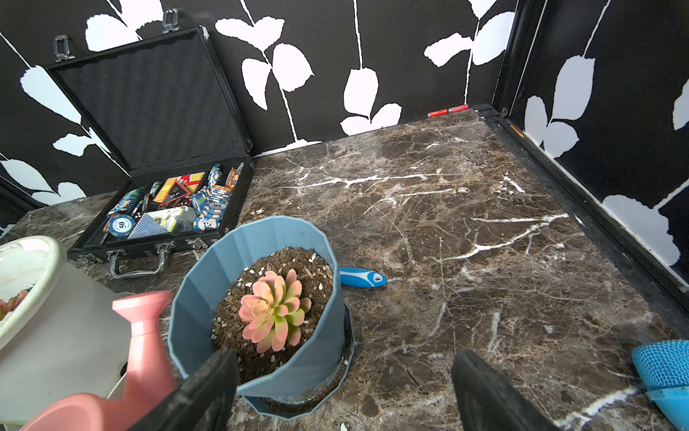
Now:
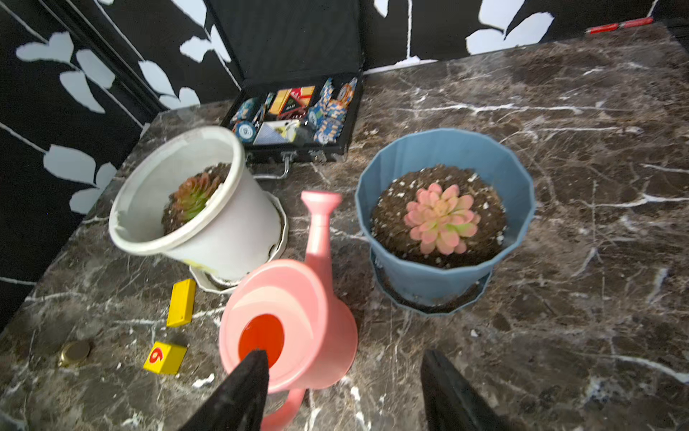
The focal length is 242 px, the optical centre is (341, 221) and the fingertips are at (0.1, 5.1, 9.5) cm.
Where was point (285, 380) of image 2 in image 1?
out of view
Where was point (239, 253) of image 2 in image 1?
[55, 390]
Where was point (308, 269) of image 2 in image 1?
[93, 404]
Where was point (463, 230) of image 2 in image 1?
[295, 319]
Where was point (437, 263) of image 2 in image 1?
[271, 363]
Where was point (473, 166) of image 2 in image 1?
[313, 247]
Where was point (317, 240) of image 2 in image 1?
[139, 353]
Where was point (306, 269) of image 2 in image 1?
[91, 404]
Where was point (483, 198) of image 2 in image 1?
[319, 279]
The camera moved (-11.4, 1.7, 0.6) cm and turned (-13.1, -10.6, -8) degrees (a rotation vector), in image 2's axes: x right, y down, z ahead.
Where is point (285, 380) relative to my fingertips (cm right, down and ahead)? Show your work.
In image 1: out of view, so can't triangulate
Depth by eye ≈ 16.9 cm
Right of the camera ≈ -3.9 cm
Down from the camera ≈ 10.3 cm
From the fingertips = (right, down, depth) - fingertips = (-3.9, 10.3, 16.9) - (0.1, 5.1, 9.5) = (-4.0, 5.2, 7.4) cm
Between the fingers? no
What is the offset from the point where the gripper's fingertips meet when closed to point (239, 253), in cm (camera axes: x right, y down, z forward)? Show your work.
In image 1: (55, 390)
Lens distortion: small
Corrected for the turn = (55, 390) rotated by (13.1, 10.6, 8) degrees = (151, 271)
Parallax in x = 151 - 239 = -88 px
Pixels from centre = 151 - 341 = -190 px
Depth = (focal length · move right - pixels from centre · move ahead) / parallax = (242 · (-11.4) - (-190) · 0.6) / (-88) = (-2758.8 - (-114)) / (-88) = -2644.8 / (-88) = 30.1 cm
Right of the camera ≈ -12.7 cm
Down from the camera ≈ 3.7 cm
From the fingertips = (right, down, depth) - fingertips = (-12.7, 3.7, 30.1) - (0.1, 5.1, 9.5) = (-12.8, -1.4, 20.6) cm
Between the fingers? no
